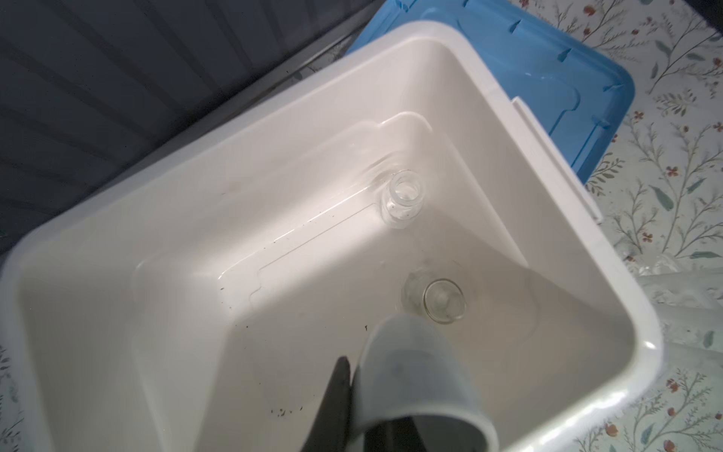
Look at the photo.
If you measured from the camera, would the surface at (88, 162) or the surface at (86, 211) be closer?
Answer: The surface at (86, 211).
Not the pixel distance, the real one: how far is the surface at (625, 130) from the surface at (603, 270)? [meters]
Answer: About 0.309 m.
Which one's nearer, the surface at (575, 216) or the surface at (377, 129)?
Answer: The surface at (575, 216).
I want to know how far the surface at (625, 130) is from the camera. [meters]
Answer: About 0.323 m.
